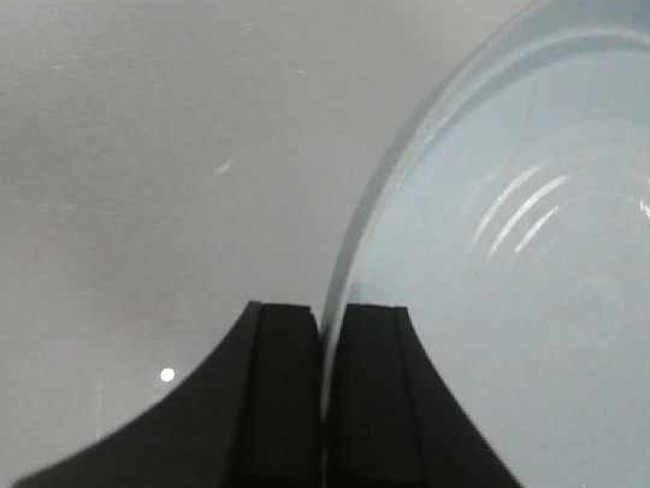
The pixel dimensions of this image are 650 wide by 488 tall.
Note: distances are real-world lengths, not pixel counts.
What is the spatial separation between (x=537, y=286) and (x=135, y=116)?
0.158 metres

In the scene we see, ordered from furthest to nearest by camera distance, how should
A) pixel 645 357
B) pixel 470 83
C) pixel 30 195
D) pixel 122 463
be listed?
pixel 30 195 > pixel 645 357 > pixel 470 83 > pixel 122 463

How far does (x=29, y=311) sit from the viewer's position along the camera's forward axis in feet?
0.703

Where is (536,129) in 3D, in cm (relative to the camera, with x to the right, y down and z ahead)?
(5.3, -2.9, 14.7)

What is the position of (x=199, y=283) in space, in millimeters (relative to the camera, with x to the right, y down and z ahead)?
(-50, 16, 235)

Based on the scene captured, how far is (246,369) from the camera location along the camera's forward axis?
0.302 feet

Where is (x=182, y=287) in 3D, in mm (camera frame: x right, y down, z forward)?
(-56, 17, 232)

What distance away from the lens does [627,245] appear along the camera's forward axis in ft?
0.531

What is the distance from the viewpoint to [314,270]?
25.1cm

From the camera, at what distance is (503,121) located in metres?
0.143

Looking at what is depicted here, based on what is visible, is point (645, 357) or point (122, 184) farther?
point (122, 184)

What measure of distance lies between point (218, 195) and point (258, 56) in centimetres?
6.0

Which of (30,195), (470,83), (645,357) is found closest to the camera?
(470,83)

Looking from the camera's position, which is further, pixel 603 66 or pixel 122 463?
pixel 603 66

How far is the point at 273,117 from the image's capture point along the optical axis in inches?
9.59

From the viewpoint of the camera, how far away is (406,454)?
77 mm

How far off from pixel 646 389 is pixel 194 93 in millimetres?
187

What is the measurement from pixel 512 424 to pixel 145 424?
0.359ft

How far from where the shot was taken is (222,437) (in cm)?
7.6

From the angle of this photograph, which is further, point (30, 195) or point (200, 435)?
point (30, 195)

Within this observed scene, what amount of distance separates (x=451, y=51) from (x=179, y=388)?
230 millimetres

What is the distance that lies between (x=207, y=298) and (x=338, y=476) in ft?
0.548

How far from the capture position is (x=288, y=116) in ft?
0.805
